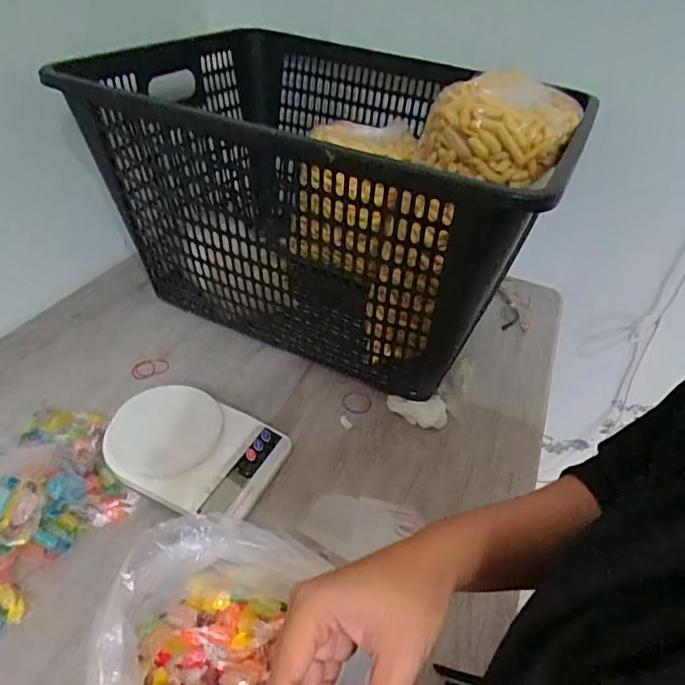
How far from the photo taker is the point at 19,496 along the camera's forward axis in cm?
44.3

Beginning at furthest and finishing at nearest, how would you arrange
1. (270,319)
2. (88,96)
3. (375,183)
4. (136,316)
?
1. (136,316)
2. (270,319)
3. (88,96)
4. (375,183)

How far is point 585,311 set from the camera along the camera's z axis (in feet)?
2.990

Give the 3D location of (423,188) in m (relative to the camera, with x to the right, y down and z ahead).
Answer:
(0.067, -0.127, 0.420)

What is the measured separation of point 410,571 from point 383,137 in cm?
62.9

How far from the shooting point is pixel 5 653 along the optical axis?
1.319ft

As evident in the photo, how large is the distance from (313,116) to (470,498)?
0.671 m

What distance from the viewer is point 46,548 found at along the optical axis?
0.460 metres

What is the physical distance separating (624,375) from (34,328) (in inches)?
39.91

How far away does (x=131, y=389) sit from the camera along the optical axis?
636mm

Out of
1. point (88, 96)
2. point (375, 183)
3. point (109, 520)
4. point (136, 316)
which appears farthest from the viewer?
point (136, 316)

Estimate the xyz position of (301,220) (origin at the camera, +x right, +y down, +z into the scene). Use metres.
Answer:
(-0.042, -0.124, 0.517)

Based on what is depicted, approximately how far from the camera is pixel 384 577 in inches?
10.38

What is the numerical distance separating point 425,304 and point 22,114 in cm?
58.7

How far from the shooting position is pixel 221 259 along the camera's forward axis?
0.611 meters

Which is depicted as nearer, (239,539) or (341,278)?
(239,539)

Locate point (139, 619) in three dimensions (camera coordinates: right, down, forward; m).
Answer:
(-0.150, 0.204, 0.377)

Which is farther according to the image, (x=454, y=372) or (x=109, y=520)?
(x=454, y=372)

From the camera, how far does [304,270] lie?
55.6cm

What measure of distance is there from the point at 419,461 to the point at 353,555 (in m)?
0.148

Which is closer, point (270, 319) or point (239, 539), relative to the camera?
point (239, 539)

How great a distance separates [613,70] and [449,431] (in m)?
0.467

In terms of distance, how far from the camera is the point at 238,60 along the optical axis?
2.699ft
